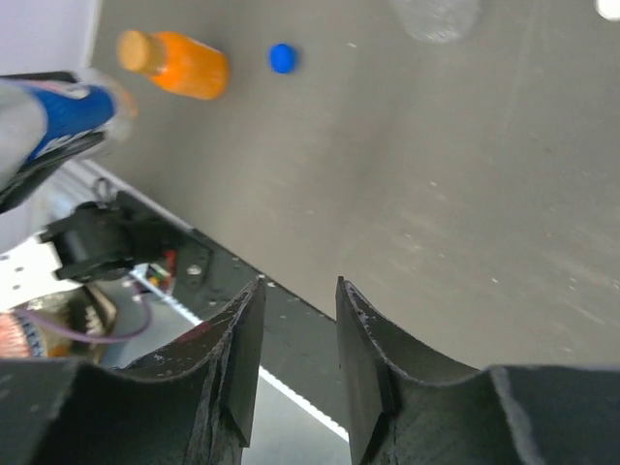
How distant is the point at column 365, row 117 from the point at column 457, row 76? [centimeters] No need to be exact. About 10 cm, straight-line.
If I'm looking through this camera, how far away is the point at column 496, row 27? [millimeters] That's 339 mm.
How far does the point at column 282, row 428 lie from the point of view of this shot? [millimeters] Close to 506 mm.
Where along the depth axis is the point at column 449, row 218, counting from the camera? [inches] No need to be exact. 15 in or so.
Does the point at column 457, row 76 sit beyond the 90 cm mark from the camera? Nope
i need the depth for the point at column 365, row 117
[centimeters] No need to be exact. It's roughly 40 cm from the lens.
